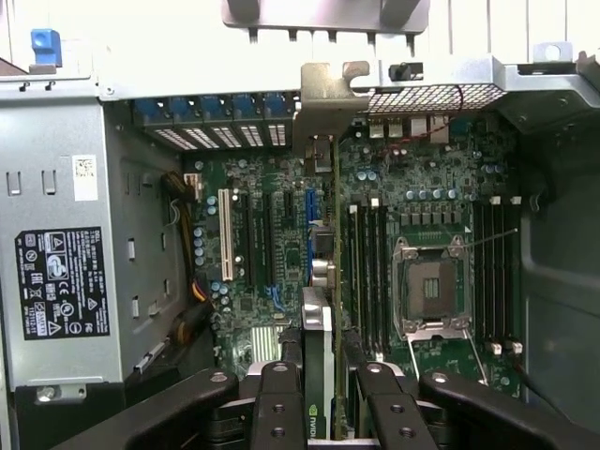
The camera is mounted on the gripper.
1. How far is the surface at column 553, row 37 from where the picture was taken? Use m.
0.374 metres
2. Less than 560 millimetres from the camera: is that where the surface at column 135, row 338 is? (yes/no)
Yes
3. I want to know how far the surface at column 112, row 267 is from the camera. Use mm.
212 millimetres
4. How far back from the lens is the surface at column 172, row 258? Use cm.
32.0 centimetres
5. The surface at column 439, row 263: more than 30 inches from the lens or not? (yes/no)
No
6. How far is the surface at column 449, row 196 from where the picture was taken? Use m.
0.351 metres
